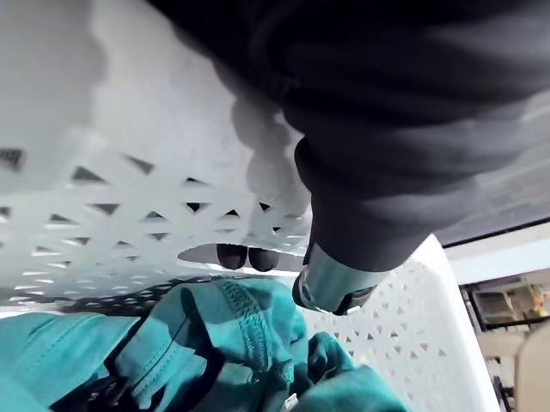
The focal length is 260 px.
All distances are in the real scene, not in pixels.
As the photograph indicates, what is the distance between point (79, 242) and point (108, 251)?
0.010 metres

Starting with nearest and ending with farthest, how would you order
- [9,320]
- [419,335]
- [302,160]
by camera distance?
1. [302,160]
2. [9,320]
3. [419,335]

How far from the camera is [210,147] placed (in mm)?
64

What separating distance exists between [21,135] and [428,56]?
7.5cm

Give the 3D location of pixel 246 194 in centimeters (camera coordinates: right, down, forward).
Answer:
(-1.1, -0.6, 7.8)

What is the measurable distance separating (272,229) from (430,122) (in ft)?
0.208

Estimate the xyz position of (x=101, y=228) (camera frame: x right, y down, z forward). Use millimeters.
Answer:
(-55, 5, 80)

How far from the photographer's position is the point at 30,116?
0.049m

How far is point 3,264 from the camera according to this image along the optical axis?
3.47 inches

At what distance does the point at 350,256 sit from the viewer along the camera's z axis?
0.073 metres

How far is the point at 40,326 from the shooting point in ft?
0.395

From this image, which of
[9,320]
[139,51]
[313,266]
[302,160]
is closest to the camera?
[139,51]

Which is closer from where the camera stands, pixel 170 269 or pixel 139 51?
pixel 139 51

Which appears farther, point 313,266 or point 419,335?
point 419,335

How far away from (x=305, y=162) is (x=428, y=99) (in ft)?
0.093

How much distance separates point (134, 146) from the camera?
0.060m

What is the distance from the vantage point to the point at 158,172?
0.066 m

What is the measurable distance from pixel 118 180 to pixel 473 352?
0.219 m

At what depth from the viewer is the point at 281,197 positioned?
0.275ft

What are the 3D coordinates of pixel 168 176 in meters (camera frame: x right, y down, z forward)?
(-0.030, -0.010, 0.068)

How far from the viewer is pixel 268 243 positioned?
10.8 cm

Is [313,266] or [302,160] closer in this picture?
[302,160]
